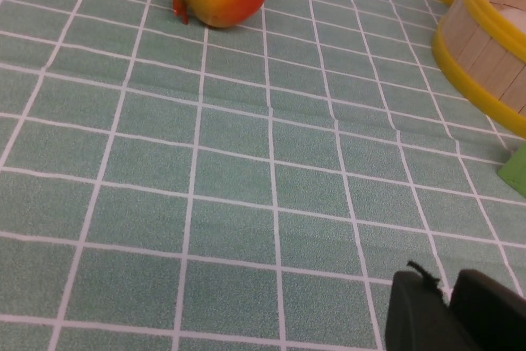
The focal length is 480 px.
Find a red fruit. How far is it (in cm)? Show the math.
Location: (223, 6)
Endpoints: (173, 9), (259, 9)
Size in pixels = 259 - 173 = 86 px
True size ~ 6.7 cm
Distance = focal length * true size / size in pixels = 480 * 6.7 / 86 = 37.4 cm
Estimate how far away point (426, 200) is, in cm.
30.9
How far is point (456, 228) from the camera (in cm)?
29.8
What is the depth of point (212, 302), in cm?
21.7
